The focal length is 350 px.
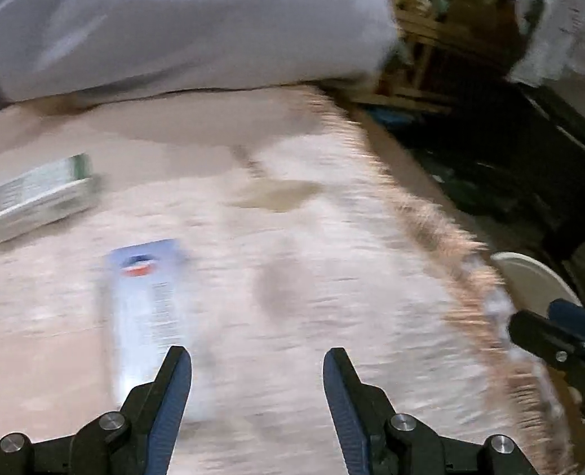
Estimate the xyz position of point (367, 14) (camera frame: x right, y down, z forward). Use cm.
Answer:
(8.4, -23.4, 30.4)

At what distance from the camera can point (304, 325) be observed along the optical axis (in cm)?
19.6

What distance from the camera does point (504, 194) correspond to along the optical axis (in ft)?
3.807

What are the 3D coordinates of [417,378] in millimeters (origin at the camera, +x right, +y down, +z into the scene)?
(75, 80, 181)

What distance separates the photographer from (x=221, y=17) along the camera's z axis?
25.0cm

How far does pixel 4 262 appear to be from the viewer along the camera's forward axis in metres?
0.208

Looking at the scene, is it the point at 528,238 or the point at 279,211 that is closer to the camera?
the point at 279,211

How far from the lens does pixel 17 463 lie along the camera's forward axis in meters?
0.045

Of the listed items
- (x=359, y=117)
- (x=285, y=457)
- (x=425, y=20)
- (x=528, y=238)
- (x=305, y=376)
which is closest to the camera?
(x=285, y=457)

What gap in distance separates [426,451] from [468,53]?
1316 mm

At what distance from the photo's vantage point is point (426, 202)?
27.5 cm

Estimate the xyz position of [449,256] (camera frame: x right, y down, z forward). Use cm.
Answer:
(11.6, 1.2, 23.8)

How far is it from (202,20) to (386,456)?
0.314 meters

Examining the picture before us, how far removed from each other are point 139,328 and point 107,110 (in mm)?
258

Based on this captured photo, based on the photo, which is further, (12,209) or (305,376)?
(12,209)

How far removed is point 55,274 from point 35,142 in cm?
19.5

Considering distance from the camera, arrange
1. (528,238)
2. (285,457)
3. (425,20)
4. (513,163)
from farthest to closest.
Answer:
(513,163), (528,238), (425,20), (285,457)

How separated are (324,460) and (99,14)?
37.3 centimetres

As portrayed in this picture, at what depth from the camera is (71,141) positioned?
0.296m

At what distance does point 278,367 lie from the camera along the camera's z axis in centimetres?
17.6

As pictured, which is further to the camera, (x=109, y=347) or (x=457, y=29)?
(x=457, y=29)

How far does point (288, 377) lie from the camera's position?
17.2 centimetres

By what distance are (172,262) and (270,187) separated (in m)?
0.107
